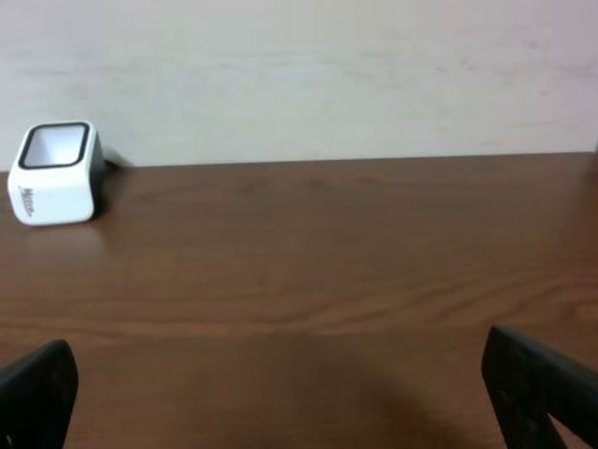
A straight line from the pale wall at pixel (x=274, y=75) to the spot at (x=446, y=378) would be 0.426 m long.
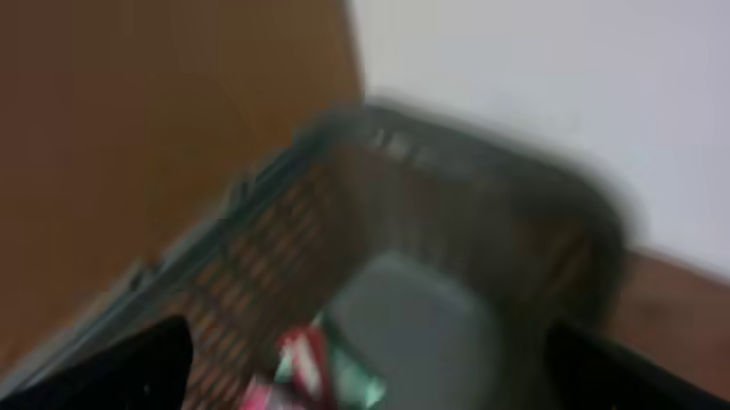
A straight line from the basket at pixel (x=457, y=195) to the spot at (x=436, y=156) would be 0.048 m long.
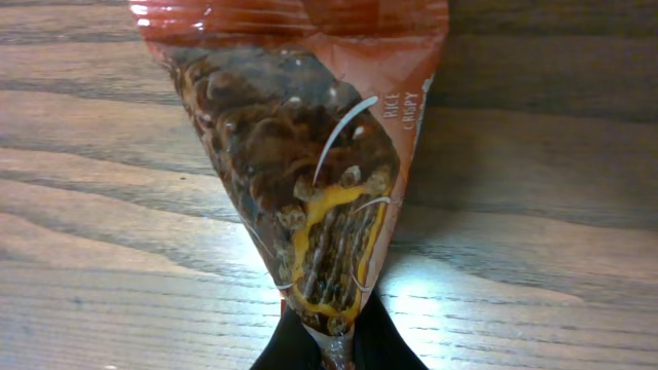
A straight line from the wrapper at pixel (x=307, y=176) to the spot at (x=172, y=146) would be 0.047 m long.
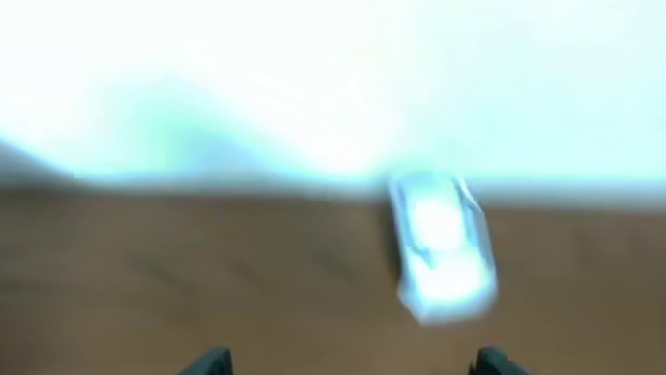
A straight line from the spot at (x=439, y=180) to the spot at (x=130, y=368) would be 0.357 m long.
